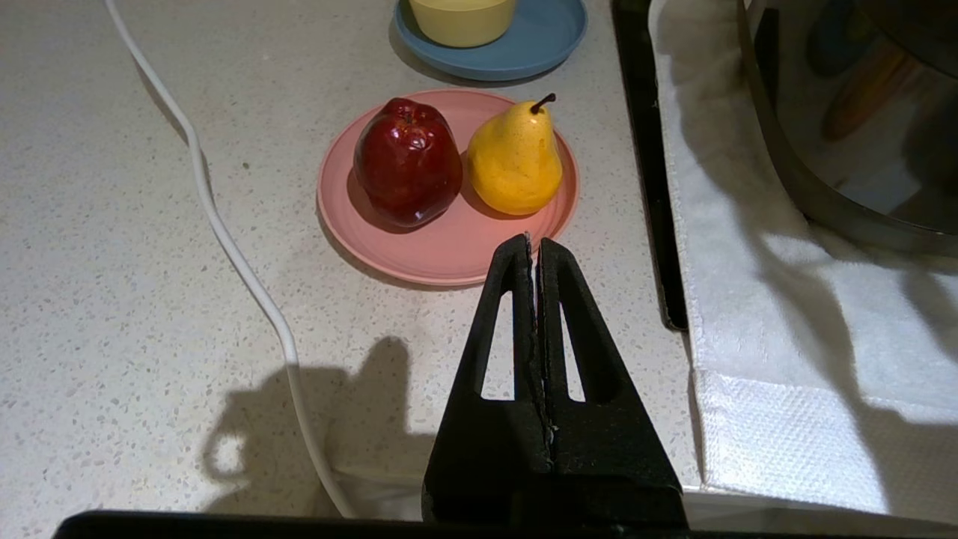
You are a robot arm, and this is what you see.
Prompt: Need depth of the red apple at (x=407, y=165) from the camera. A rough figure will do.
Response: About 29 centimeters

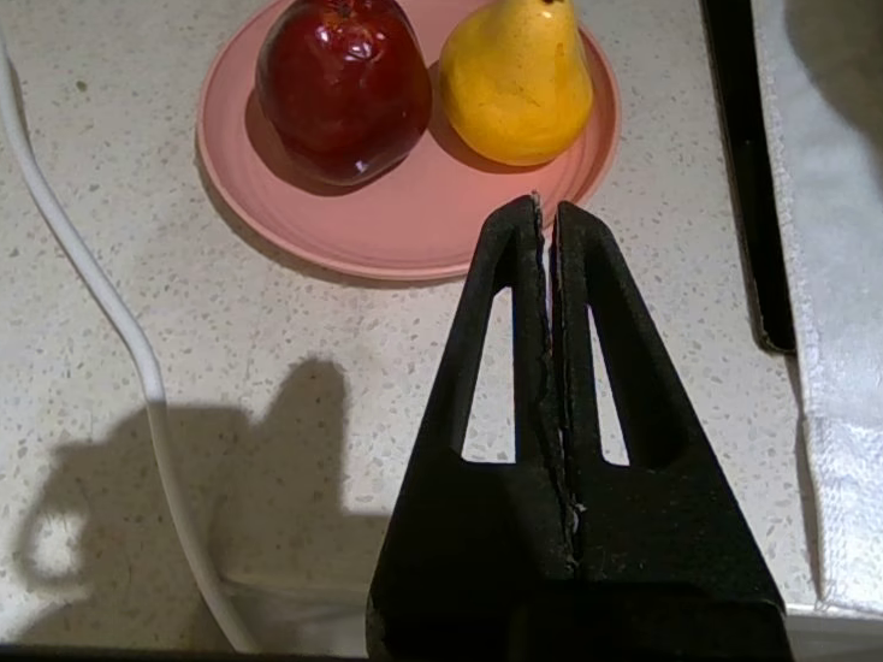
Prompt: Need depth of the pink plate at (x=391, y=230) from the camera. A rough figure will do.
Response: About 33 centimeters

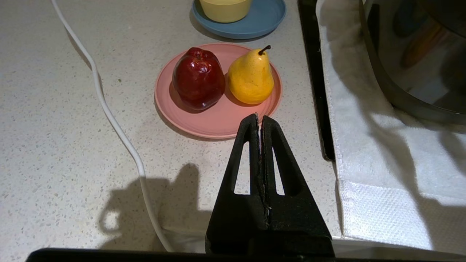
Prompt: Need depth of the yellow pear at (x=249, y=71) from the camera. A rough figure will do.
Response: About 31 centimeters

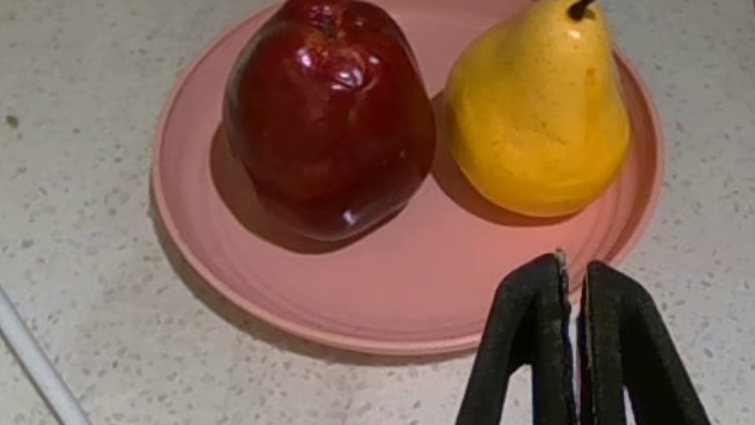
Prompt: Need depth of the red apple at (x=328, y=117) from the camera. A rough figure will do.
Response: About 29 centimeters

